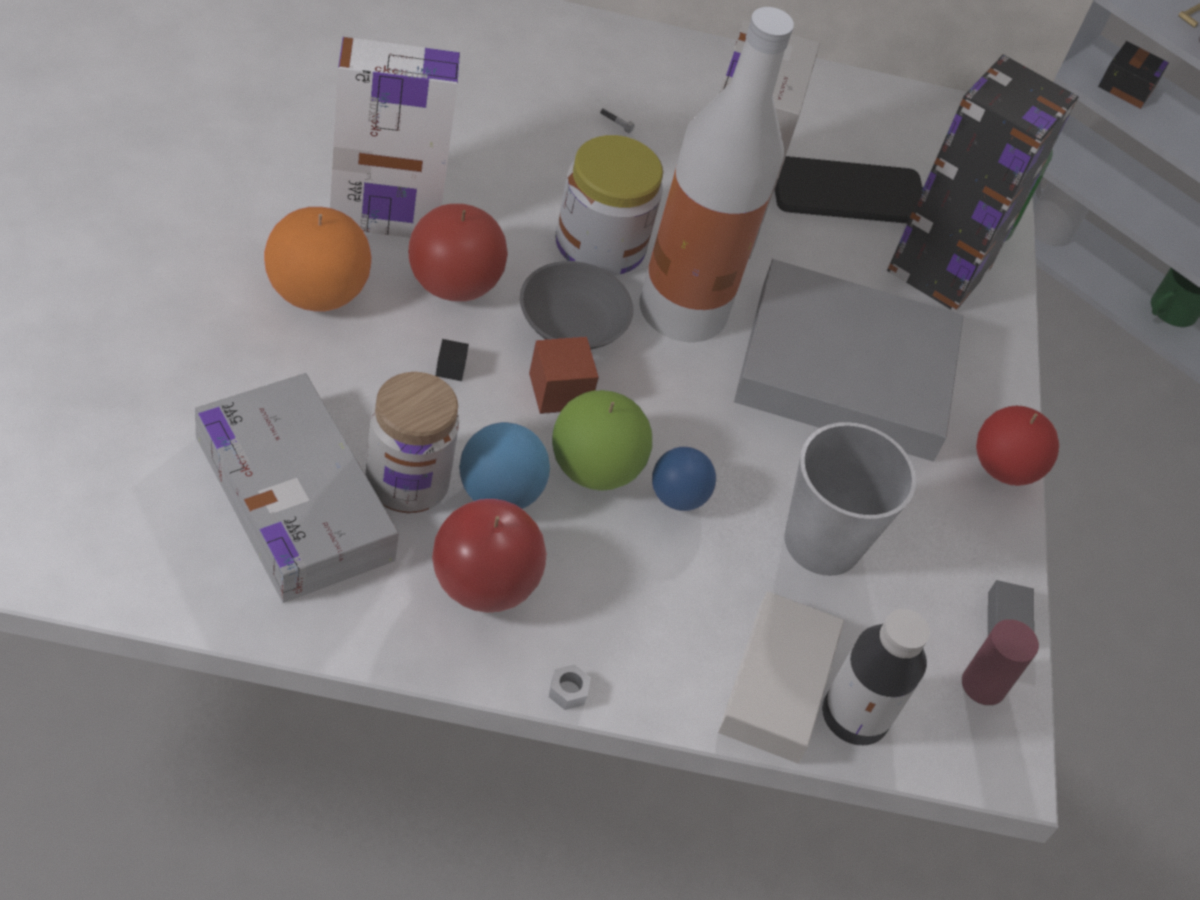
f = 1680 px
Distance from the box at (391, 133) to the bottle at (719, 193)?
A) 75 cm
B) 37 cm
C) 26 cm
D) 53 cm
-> C) 26 cm
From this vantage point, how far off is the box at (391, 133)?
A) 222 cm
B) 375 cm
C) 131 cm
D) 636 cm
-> C) 131 cm
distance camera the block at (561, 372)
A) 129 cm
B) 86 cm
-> A) 129 cm
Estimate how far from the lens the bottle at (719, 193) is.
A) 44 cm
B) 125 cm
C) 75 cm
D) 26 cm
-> B) 125 cm
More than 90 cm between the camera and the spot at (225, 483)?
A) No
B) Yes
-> B) Yes
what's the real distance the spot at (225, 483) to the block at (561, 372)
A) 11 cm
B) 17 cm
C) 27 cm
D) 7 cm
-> C) 27 cm
